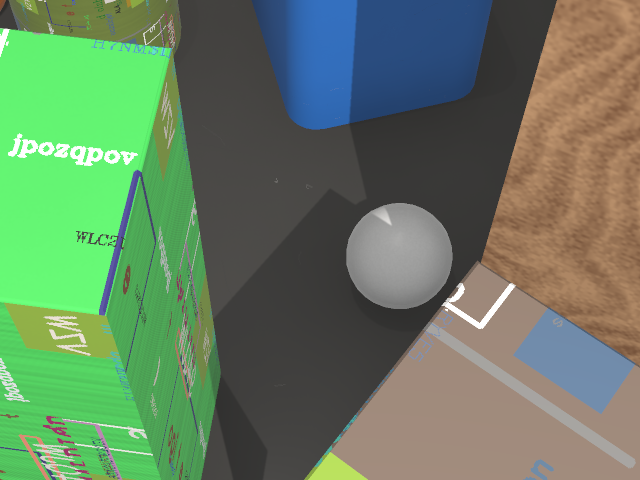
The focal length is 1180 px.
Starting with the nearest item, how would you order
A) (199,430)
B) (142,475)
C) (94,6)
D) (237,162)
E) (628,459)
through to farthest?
1. (628,459)
2. (142,475)
3. (199,430)
4. (94,6)
5. (237,162)

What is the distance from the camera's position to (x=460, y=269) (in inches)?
18.40

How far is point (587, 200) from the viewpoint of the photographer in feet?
0.848

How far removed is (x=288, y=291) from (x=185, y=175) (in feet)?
0.513

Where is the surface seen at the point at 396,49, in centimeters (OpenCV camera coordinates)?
(3.0, -7.5, 46.4)

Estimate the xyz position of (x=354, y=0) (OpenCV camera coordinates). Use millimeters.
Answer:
(13, -88, 431)

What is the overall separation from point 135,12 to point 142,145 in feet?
0.718

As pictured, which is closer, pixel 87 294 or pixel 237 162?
pixel 87 294

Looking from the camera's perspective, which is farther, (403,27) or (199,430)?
(403,27)

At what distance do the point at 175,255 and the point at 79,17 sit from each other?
177 mm

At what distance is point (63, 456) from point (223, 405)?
116 mm

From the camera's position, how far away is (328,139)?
0.496 metres

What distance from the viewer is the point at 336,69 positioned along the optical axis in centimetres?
46.5

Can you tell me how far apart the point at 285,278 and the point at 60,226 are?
0.221 meters

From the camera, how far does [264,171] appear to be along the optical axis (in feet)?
1.601

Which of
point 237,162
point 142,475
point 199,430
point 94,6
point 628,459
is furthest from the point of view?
point 237,162

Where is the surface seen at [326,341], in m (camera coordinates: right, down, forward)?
(0.002, 0.039, 0.451)

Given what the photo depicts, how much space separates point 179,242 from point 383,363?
0.502ft

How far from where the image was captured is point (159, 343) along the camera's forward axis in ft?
0.997

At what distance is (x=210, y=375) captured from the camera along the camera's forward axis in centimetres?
41.3

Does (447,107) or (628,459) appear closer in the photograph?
(628,459)

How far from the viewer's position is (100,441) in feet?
1.020

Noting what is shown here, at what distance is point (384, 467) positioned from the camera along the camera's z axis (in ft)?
0.751
